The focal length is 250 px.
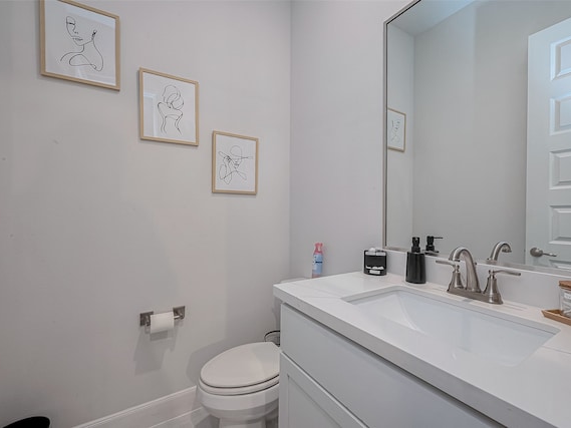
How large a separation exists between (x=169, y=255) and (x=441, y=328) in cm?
122

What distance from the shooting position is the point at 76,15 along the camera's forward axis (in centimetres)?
111

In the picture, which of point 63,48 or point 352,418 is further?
point 63,48

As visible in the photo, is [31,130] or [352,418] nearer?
[352,418]

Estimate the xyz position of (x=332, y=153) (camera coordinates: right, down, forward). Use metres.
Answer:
(0.26, -0.33, 1.39)

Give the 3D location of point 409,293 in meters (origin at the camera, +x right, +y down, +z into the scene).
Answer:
(0.44, 0.28, 0.88)

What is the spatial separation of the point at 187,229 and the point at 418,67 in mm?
1321

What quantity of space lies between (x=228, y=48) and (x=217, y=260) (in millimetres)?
1234

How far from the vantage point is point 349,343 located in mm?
596

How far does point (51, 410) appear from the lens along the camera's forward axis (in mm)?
1084

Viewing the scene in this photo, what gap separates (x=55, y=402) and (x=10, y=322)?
0.40 m

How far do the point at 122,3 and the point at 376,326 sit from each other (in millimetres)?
1699

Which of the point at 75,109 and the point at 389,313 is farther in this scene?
the point at 75,109

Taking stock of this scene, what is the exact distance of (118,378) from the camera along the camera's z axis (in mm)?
1211

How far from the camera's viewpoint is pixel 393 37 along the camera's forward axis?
1093 millimetres

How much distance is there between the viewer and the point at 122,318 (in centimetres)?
122

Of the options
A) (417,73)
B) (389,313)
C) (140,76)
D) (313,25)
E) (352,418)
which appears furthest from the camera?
(313,25)

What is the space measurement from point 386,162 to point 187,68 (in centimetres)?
114

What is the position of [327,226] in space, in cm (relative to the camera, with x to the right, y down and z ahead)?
(24, 7, 143)

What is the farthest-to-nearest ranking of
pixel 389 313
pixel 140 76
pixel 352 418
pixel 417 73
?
pixel 140 76 → pixel 417 73 → pixel 389 313 → pixel 352 418

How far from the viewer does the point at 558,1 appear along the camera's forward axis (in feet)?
2.24

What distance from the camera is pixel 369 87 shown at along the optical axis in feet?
3.88

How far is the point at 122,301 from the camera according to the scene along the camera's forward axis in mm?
1222
